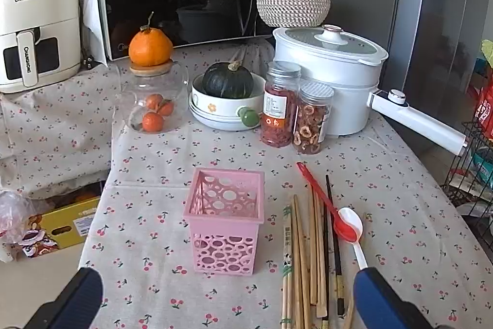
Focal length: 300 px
Measured across, the pink perforated utensil basket @ (224, 206) comes to 2.7 in.
Along its longest axis, the pink perforated utensil basket @ (224, 206) measures 4.6 in.
